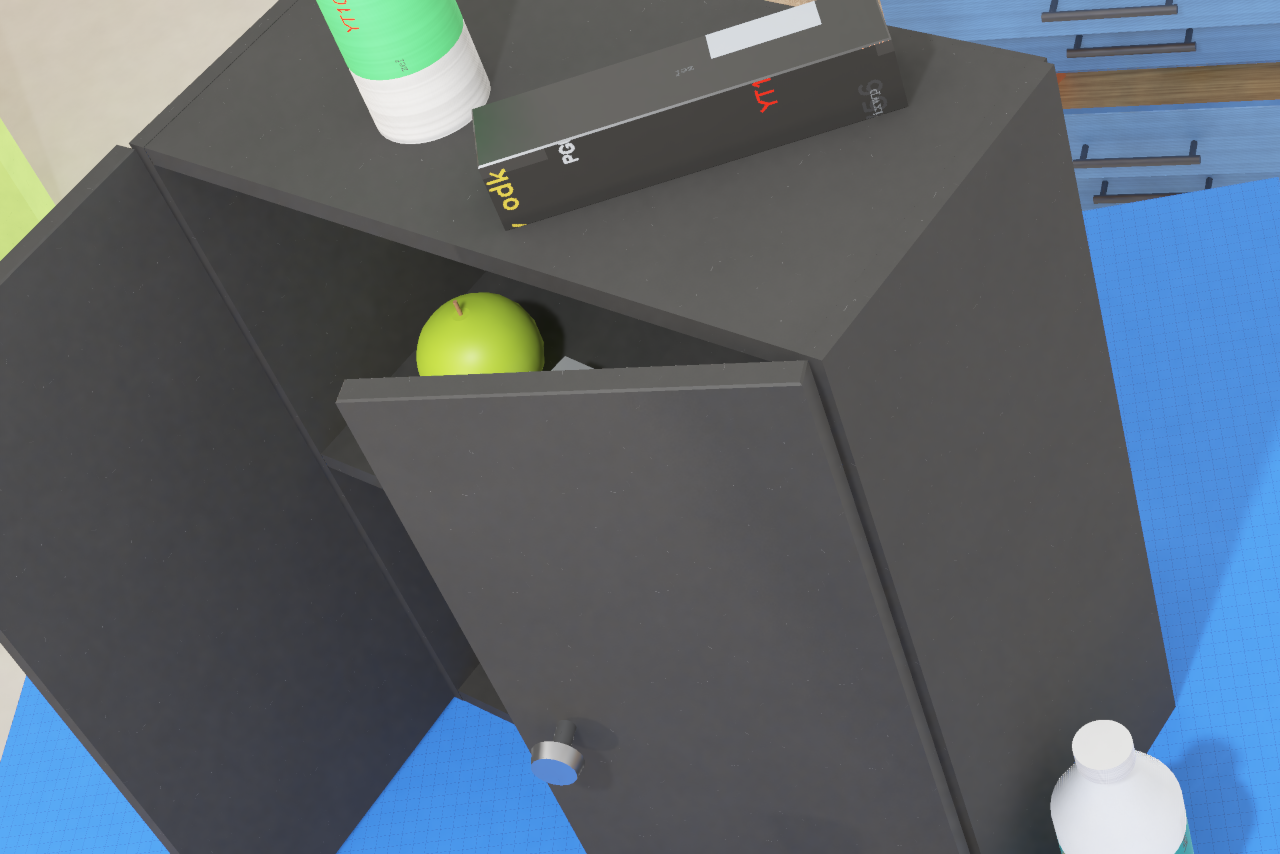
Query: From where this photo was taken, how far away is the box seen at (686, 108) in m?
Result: 0.96
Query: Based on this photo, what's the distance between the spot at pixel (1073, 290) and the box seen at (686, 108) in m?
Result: 0.22
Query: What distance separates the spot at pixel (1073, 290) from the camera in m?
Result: 1.05
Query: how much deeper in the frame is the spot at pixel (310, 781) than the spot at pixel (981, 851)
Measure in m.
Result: 0.23
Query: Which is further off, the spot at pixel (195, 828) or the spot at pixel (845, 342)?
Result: spot at pixel (195, 828)
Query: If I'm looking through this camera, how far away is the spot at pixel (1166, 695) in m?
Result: 1.29
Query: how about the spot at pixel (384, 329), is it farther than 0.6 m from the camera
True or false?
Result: true
